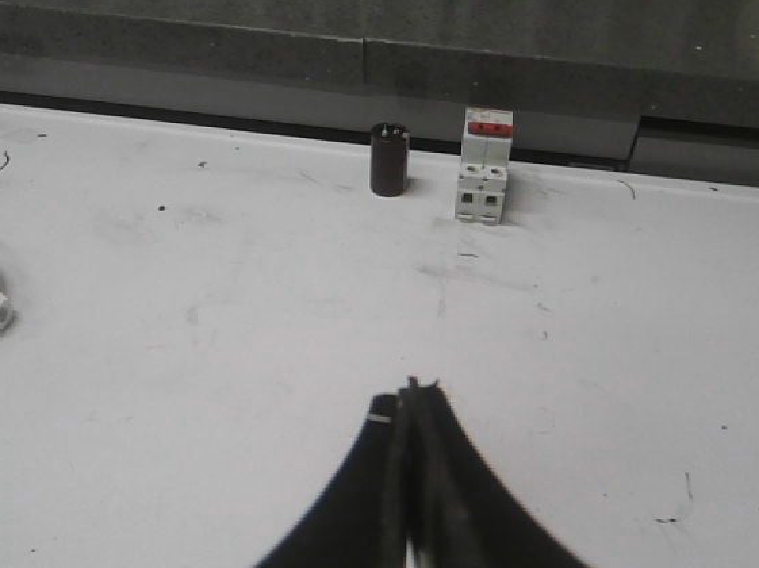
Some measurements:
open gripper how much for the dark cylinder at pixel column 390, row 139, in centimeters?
2.7 centimeters
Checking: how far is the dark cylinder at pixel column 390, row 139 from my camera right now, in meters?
0.501 meters
